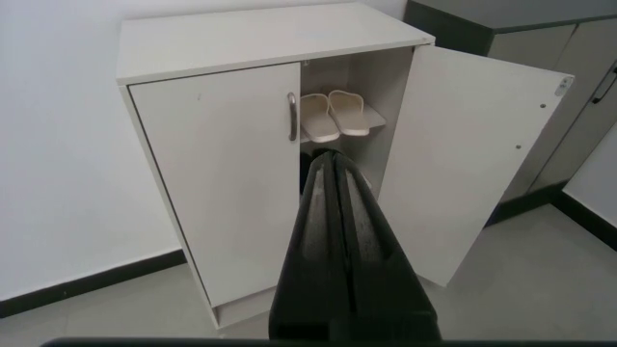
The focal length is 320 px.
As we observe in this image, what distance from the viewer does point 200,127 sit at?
456mm

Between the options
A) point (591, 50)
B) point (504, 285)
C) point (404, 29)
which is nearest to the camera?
point (404, 29)

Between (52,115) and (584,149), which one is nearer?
(52,115)

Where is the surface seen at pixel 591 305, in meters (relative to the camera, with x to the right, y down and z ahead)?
(0.918, 0.418, 1.016)

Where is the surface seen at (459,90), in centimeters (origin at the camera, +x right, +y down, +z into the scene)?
(26.3, -14.9, 54.7)

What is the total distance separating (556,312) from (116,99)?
1364 mm

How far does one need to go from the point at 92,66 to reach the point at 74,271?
2.002 ft

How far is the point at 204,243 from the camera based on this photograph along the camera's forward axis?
2.014 ft

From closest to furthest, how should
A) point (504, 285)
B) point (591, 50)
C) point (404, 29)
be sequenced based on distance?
point (404, 29)
point (591, 50)
point (504, 285)

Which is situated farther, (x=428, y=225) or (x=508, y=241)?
(x=508, y=241)

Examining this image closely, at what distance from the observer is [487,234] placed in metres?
1.154

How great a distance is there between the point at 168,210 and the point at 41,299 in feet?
2.293

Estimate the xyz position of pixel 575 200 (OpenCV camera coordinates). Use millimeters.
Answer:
(1071, 101, 1256)

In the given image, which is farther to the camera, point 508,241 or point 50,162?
point 508,241

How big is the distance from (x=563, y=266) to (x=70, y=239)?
1.545 metres

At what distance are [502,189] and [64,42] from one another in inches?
33.43

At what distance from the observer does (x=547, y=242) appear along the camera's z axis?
115.6 centimetres

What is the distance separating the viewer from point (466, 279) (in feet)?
3.416

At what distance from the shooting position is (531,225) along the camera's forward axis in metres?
1.199

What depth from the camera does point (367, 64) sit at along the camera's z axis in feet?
2.404

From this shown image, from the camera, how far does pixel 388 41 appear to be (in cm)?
50.5

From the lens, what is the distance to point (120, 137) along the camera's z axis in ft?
2.299

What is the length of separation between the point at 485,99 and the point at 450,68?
0.258 ft
